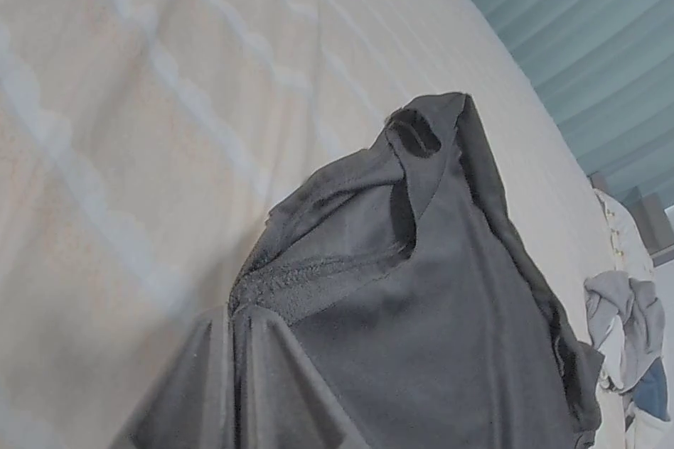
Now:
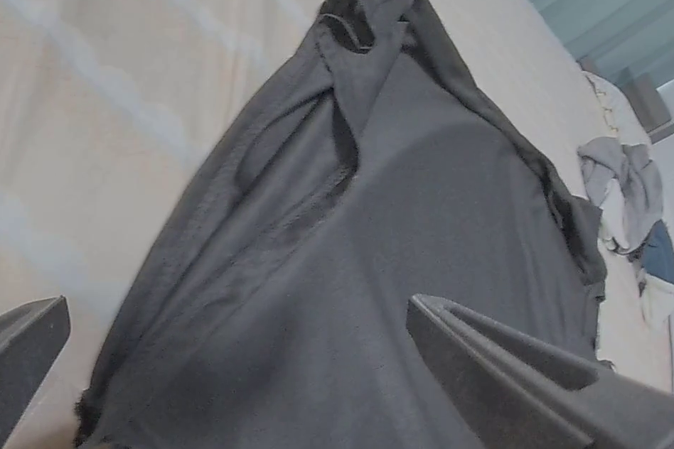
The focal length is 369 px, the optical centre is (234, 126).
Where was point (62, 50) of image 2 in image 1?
[68, 186]
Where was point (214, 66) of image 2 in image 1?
[241, 218]
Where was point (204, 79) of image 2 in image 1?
[227, 235]
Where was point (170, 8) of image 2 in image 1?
[201, 138]
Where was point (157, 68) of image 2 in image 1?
[176, 218]
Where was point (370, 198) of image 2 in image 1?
[384, 376]
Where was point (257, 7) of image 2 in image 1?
[296, 142]
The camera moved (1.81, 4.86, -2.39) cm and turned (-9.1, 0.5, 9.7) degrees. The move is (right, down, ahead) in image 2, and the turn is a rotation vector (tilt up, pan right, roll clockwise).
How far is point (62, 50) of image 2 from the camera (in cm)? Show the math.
In image 1: (68, 186)
Lens distortion: too large to triangulate
Depth by eye ≈ 16.3 cm
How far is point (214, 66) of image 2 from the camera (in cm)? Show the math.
In image 1: (241, 218)
Lens distortion: small
With the camera's turn undone = (241, 218) rotated by (9.1, -0.5, -9.7) degrees = (248, 156)
Disparity in y = 156 − 66 = 90 px
Pixels from centre = 156 − 126 = 30 px
Depth = (focal length × move down − pixels from centre × move ahead) ÷ disparity = (369 × 4.86 − 30 × (-2.39)) ÷ 90 = (1793.34 − (-71.7)) ÷ 90 = 1865.04 ÷ 90 = 20.7 cm
